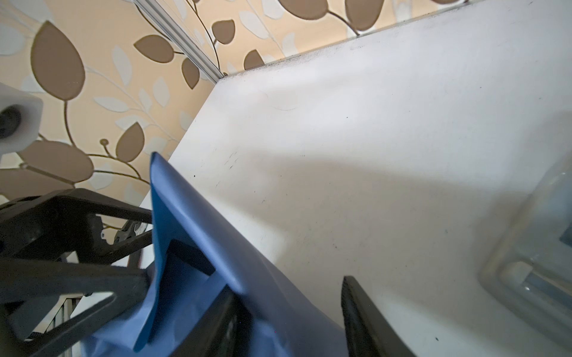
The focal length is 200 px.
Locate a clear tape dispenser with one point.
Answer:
[532, 247]

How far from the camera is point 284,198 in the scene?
281 millimetres

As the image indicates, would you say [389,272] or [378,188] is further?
[378,188]

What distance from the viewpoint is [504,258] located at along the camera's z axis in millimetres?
131

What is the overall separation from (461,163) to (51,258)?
367 millimetres

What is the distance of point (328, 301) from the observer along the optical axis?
19.2cm

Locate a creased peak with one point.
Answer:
(192,222)

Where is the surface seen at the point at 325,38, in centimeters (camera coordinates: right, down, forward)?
(7.4, -26.2, 41.3)

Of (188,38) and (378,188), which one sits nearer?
(378,188)

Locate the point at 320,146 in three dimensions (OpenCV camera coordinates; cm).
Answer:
(4.5, -3.8, 29.0)

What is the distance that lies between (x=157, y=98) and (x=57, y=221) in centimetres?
55.6

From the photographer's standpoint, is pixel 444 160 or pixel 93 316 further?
pixel 444 160

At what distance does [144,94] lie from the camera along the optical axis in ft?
1.931

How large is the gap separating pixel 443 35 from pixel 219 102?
1.730 ft

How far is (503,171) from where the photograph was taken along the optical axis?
0.167 m

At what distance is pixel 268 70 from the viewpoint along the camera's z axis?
1.681ft

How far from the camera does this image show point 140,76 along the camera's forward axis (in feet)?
1.894

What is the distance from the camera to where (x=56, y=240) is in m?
0.171

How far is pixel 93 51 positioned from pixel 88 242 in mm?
570
